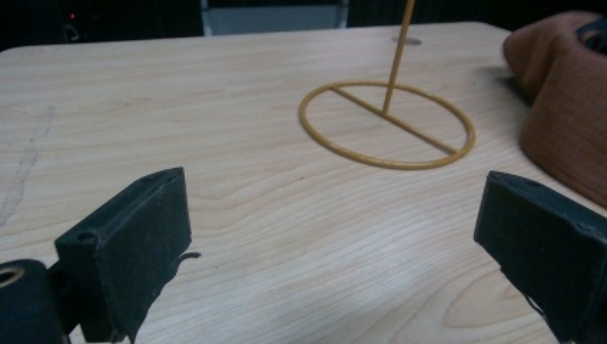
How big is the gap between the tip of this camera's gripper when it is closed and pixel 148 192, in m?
0.061

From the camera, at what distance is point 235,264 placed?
0.162 metres

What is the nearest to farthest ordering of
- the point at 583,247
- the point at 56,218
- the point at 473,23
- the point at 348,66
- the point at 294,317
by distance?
the point at 583,247, the point at 294,317, the point at 56,218, the point at 348,66, the point at 473,23

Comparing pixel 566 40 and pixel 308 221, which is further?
pixel 566 40

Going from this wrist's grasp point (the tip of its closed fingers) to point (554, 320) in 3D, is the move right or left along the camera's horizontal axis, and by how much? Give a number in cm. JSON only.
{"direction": "right", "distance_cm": 4.6}

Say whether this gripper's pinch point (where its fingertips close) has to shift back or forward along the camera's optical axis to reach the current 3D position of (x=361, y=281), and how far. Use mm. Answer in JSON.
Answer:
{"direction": "forward", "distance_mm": 44}

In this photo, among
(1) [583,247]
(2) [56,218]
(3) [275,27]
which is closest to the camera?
(1) [583,247]

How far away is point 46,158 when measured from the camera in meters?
0.224

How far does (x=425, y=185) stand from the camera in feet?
0.724

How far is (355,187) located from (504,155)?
13.9 centimetres

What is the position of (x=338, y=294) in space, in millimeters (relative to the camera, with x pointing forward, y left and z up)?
(152, -17, -60)

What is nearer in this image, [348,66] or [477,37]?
[348,66]

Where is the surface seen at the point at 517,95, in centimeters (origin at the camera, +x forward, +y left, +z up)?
(35.9, -24.9, 9.0)

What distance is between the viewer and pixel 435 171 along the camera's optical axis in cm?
23.4

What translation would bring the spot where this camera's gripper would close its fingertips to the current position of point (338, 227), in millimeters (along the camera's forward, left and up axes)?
(72, -11, -25)

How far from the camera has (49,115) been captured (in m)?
0.272

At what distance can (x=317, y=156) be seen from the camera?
0.794 feet

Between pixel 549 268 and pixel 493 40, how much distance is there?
0.601 metres

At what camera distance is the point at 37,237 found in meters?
0.169

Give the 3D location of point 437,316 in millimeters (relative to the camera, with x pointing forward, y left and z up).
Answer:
(146, -63, -68)

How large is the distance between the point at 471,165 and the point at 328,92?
0.161 m

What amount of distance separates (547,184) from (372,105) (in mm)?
160

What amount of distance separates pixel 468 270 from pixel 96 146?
26.9cm

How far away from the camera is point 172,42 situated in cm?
45.2

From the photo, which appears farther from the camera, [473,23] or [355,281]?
[473,23]

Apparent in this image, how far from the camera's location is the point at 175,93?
318 mm

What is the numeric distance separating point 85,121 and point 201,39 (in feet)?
0.836
